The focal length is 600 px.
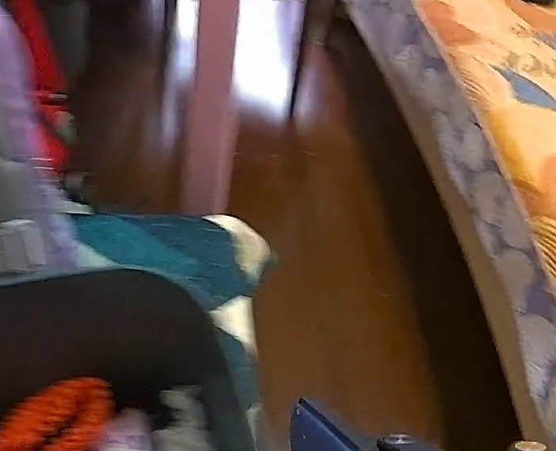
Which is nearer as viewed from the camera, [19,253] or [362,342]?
[19,253]

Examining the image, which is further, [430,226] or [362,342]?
[430,226]

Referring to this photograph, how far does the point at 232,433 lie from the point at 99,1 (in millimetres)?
1717

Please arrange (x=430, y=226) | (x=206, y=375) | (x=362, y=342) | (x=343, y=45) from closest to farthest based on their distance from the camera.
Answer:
(x=206, y=375) < (x=362, y=342) < (x=430, y=226) < (x=343, y=45)

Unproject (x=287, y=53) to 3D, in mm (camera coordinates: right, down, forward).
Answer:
(42, -509, 1732)

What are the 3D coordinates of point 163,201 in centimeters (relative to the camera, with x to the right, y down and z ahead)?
(-24.6, -5.2, 127.4)

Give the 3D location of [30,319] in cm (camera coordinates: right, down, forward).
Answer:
(-15.0, 5.7, 34.0)

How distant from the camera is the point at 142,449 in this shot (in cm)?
37.7

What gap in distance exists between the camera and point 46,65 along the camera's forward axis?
61.1 centimetres

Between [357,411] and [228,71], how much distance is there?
2.130 ft

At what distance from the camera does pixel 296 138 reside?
1.487m

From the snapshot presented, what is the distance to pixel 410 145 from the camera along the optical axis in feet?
5.022

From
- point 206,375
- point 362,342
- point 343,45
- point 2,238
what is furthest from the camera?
point 343,45

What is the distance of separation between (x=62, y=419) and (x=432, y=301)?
0.970 metres

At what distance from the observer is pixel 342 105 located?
1605 millimetres

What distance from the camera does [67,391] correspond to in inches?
15.06

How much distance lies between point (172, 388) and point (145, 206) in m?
0.907

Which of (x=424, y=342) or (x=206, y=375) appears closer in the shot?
(x=206, y=375)

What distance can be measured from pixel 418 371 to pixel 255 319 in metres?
0.332

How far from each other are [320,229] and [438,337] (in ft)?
1.124

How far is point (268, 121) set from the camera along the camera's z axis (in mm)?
1514

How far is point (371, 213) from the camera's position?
53.49 inches

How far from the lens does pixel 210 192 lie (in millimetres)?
834
